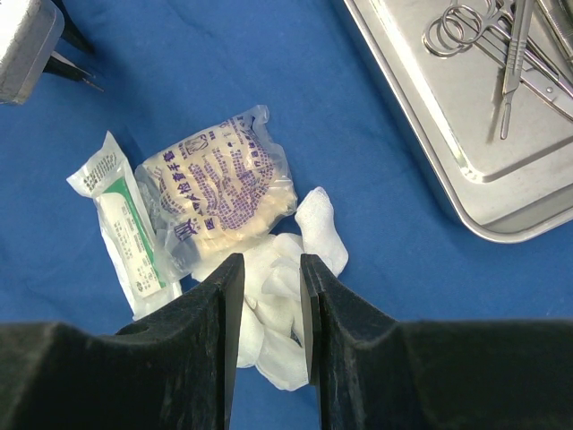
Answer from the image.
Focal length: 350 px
Q1. Which one is more distant from the lens: the point at column 365, row 13 or the point at column 332, row 319?
A1. point at column 365, row 13

Q2. How far is the point at column 211, row 191 away from the point at column 365, row 13? Report lengths in inches. Digits only.
A2. 6

Q3. I need to know which of the point at column 211, row 191 and the point at column 242, row 88 is farther from the camera.
A3. point at column 242, row 88

Q4. is the camera less than 5 inches away from the point at column 48, row 264
(Y/N)
A4. N.

Q5. Depth of the point at column 468, row 317 from the viewer? Report lengths in inches. Digits only.
A5. 9

Q6. Let me check the distance from the point at column 468, row 317 to the point at column 332, row 319. Report lengths in inches. Digits only.
A6. 8

